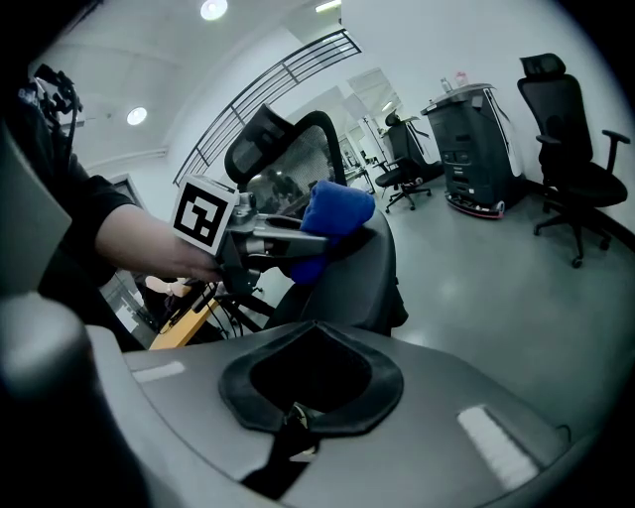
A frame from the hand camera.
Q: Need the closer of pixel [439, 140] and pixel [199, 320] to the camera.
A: Pixel [199, 320].
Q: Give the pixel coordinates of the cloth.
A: [334, 213]
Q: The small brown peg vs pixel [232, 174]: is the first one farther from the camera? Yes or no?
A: This photo doesn't show any small brown peg.
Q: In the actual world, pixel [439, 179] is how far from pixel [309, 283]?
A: Approximately 278.3 cm.
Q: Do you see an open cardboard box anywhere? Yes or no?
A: No.
